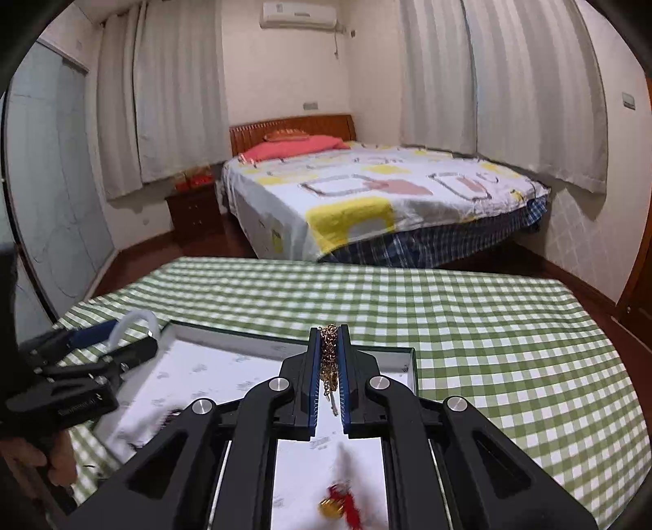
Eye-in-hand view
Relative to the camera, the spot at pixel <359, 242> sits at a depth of 574 millimetres.
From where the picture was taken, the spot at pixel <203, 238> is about 2036 millimetres away.
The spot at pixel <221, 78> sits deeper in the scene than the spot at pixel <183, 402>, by 1396 millimetres.
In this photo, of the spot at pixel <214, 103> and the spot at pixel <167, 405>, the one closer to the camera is the spot at pixel <167, 405>.
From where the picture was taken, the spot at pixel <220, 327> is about 347 millimetres away.
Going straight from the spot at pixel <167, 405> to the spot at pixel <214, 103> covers 2460 millimetres.
